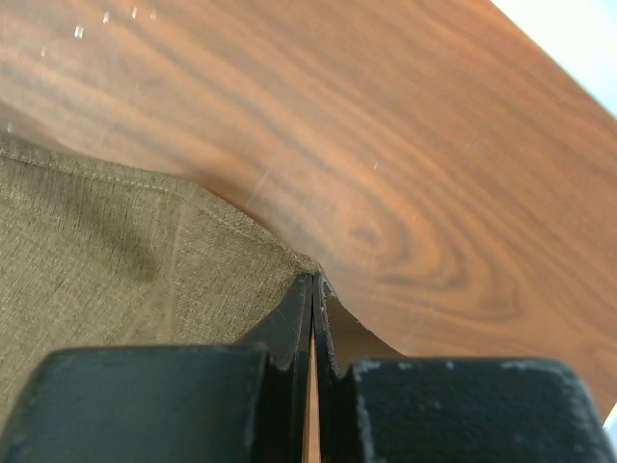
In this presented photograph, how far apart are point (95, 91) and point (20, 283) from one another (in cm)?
10.0

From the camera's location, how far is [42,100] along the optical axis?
175 mm

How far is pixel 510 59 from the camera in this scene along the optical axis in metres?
0.227

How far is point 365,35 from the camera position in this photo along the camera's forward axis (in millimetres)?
204

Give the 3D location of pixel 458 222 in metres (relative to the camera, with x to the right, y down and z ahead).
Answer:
(0.089, -0.009, 0.236)

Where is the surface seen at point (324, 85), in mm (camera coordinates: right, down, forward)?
(4, -82, 204)

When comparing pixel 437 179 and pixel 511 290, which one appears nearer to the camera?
pixel 437 179

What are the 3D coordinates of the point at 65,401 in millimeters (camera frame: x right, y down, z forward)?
(-21, 14, 31)

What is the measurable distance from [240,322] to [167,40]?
0.479 ft

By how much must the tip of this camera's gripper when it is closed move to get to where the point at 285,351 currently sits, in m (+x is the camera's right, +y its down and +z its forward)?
(-0.005, 0.005, -0.072)

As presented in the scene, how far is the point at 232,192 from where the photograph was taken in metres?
0.202

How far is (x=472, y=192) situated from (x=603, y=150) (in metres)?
0.103

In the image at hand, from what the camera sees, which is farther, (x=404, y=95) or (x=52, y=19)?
(x=404, y=95)

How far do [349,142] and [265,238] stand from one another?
7.1cm

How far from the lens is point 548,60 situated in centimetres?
23.2

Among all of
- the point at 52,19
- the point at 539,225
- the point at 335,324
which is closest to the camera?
the point at 335,324

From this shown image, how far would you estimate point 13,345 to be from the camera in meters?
0.184

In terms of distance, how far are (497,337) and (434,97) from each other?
0.164m

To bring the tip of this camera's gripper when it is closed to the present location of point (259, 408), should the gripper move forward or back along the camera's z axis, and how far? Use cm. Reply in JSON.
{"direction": "back", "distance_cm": 11.2}

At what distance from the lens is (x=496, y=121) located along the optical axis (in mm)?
231

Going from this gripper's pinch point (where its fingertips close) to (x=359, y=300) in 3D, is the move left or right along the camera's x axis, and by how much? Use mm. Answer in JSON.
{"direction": "right", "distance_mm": 27}

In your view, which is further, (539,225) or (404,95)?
(539,225)

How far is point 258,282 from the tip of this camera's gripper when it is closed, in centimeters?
6.2

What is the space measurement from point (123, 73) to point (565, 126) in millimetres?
262

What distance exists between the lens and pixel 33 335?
0.186 metres

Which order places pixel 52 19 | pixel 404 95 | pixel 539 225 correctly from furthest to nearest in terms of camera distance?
pixel 539 225 > pixel 404 95 > pixel 52 19

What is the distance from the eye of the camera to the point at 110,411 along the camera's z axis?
31 millimetres
